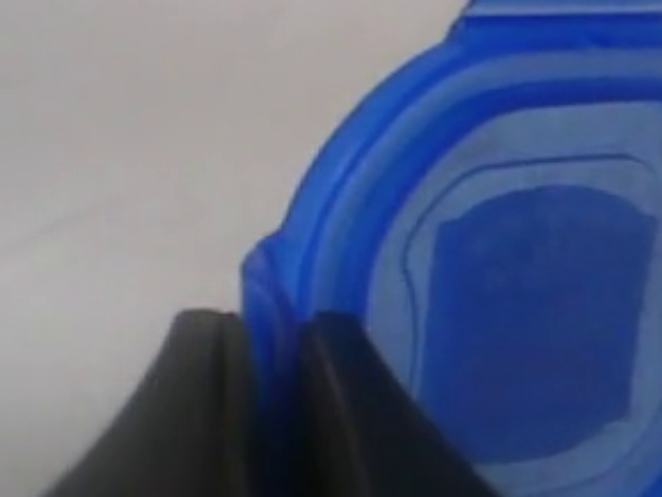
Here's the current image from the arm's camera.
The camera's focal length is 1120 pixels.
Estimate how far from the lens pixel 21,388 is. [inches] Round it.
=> 18in
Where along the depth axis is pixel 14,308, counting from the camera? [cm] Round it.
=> 46cm
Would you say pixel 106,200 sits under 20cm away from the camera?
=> No
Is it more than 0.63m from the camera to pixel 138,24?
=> No
